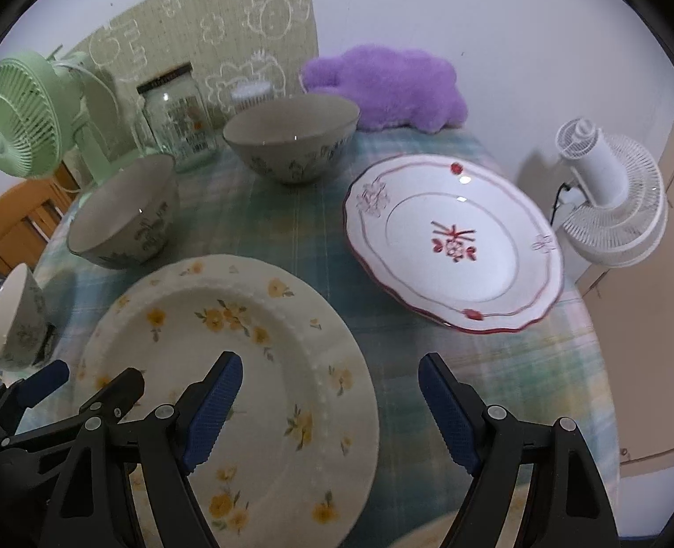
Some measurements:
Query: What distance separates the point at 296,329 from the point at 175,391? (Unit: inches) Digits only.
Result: 3.7
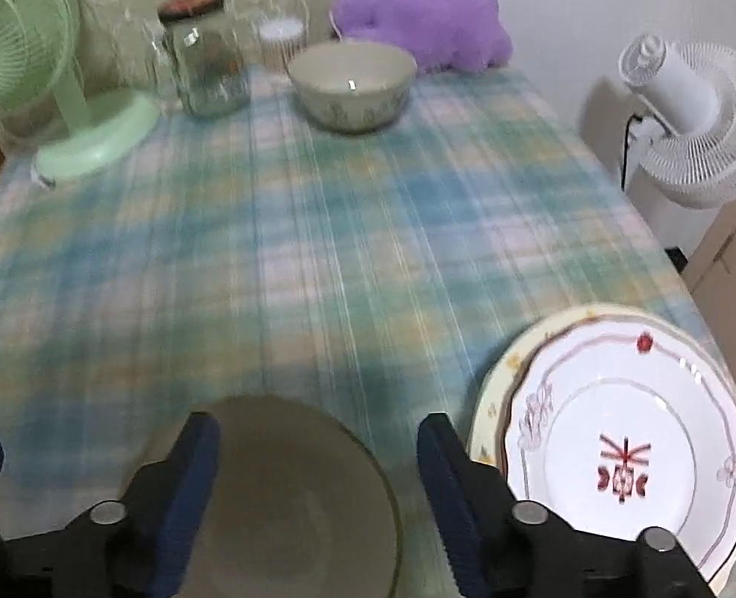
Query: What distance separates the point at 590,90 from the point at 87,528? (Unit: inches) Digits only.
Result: 34.5
